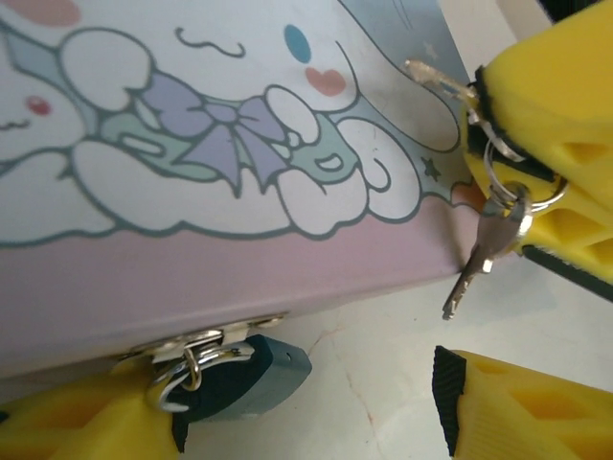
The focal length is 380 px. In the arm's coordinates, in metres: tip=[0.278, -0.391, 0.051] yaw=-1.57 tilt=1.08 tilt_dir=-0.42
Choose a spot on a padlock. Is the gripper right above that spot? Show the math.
Padlock: at (244, 376)
Spot straight below the gripper: (292, 373)
Gap right in the image ~ -0.016 m
Gap up in the image ~ -0.002 m
Image right, in the arm's axes = (cos(yaw), sin(yaw)) = (cos(-1.57), sin(-1.57)) = (0.001, -1.000)
Image up, in the arm's axes = (-sin(yaw), cos(yaw)) = (1.000, 0.001)
Move = gap right * image right + gap up * image up = -0.016 * (0.001, -1.000) + (-0.002) * (1.000, 0.001) = (-0.002, 0.016) m
New position = tip + move = (0.278, -0.391) + (-0.002, 0.016) = (0.276, -0.375) m
Distance to move = sqrt((-0.002)**2 + 0.016**2) = 0.016 m
Lined up (within 0.02 m)? 0.016 < 0.02, so yes
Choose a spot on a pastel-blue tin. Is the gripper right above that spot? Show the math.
Pastel-blue tin: at (220, 144)
Spot straight below the gripper: (292, 373)
Gap right in the image ~ -0.046 m
Gap up in the image ~ 0.020 m
Image right, in the arm's axes = (cos(yaw), sin(yaw)) = (cos(-1.57), sin(-1.57)) = (0.001, -1.000)
Image up, in the arm's axes = (-sin(yaw), cos(yaw)) = (1.000, 0.001)
Move = gap right * image right + gap up * image up = -0.046 * (0.001, -1.000) + 0.020 * (1.000, 0.001) = (0.020, 0.046) m
New position = tip + move = (0.278, -0.391) + (0.020, 0.046) = (0.298, -0.345) m
Distance to move = sqrt(0.020**2 + 0.046**2) = 0.050 m
Lined up (within 0.02 m)? 0.050 >= 0.02, so no
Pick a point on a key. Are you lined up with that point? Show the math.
Key: at (433, 77)
Spot straight below the gripper: (292, 373)
Gap right in the image ~ -0.015 m (measured in the arm's xy plane; from this camera angle, the point appears right of the landing spot)
Gap up in the image ~ 0.040 m
Image right, in the arm's axes = (cos(yaw), sin(yaw)) = (cos(-1.57), sin(-1.57)) = (0.001, -1.000)
Image up, in the arm's axes = (-sin(yaw), cos(yaw)) = (1.000, 0.001)
Move = gap right * image right + gap up * image up = -0.015 * (0.001, -1.000) + 0.040 * (1.000, 0.001) = (0.040, 0.015) m
New position = tip + move = (0.278, -0.391) + (0.040, 0.015) = (0.318, -0.376) m
Distance to move = sqrt(0.040**2 + 0.015**2) = 0.043 m
Lined up (within 0.02 m)? 0.043 >= 0.02, so no
